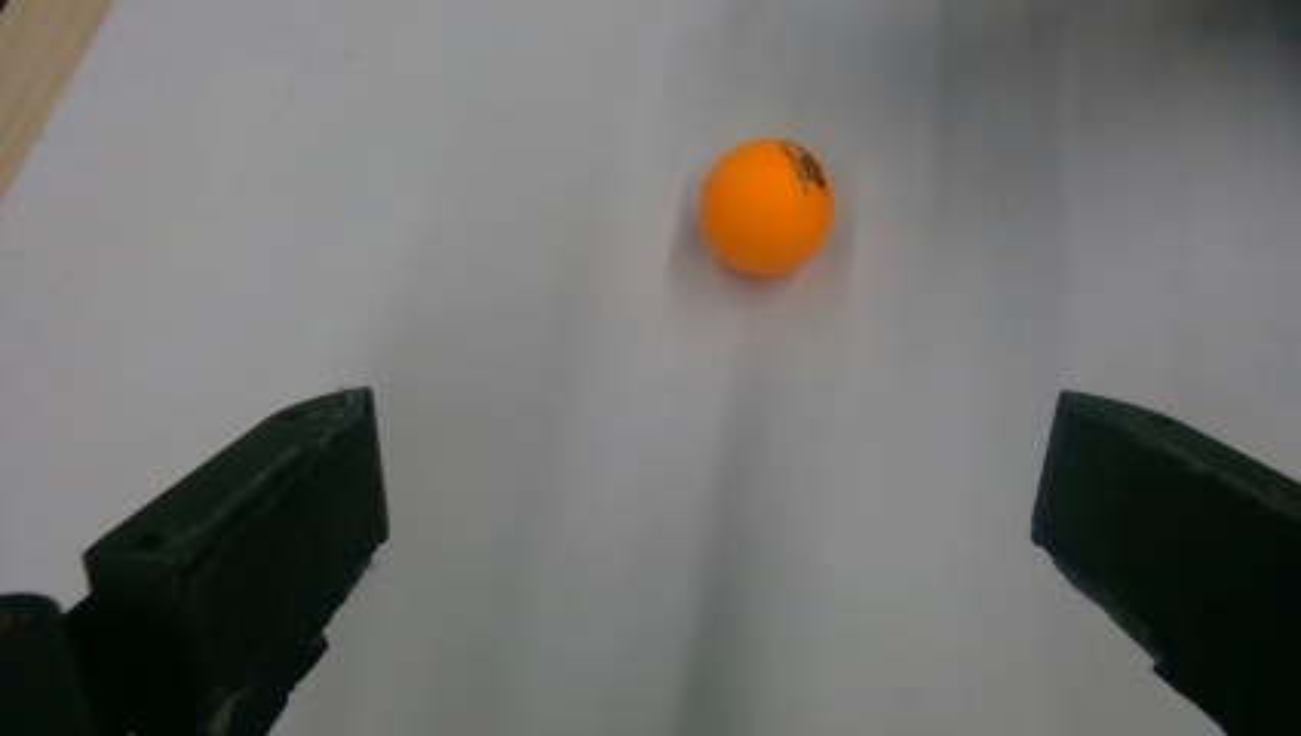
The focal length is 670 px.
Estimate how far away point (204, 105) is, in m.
0.282
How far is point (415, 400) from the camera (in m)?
0.221
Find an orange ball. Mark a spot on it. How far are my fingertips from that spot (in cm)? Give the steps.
Where the fingertips would meet: pixel (707, 412), depth ≈ 11.4 cm
Orange ball: pixel (771, 191), depth ≈ 18.6 cm
Ahead = object depth - fingertip depth = 18.6 - 11.4 = 7.2 cm
Right of the fingertips ≈ 2.4 cm
Down from the fingertips ≈ -5.7 cm
Straight-line distance = sqrt(ahead^2 + right^2 + down^2) = sqrt(7.2^2 + 2.4^2 + (-5.7)^2) = 9.5 cm
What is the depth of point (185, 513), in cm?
5.9
